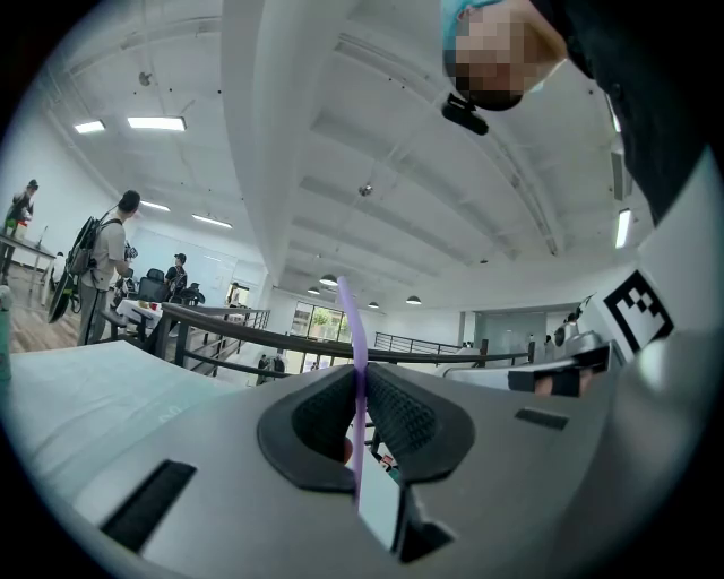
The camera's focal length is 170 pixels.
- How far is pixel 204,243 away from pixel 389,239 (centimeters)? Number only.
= 527.1
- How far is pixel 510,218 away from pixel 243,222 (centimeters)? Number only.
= 642.5
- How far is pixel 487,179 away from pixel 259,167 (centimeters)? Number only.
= 302.0
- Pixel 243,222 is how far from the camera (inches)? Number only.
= 160.0
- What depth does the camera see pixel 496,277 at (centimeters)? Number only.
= 420.6
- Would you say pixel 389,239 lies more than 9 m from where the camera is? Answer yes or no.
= no
